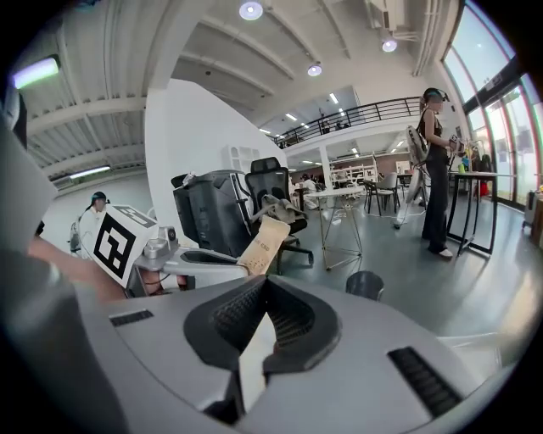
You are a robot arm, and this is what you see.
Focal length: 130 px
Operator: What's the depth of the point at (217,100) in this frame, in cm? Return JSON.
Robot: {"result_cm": 242.6}
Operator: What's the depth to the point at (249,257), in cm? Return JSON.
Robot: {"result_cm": 17.8}
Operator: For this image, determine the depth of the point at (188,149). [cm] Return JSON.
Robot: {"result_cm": 203.7}
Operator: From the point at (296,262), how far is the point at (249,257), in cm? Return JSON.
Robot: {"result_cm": 122.1}
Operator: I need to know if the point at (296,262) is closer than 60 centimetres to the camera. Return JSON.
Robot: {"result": false}
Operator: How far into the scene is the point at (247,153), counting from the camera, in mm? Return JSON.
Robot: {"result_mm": 2917}
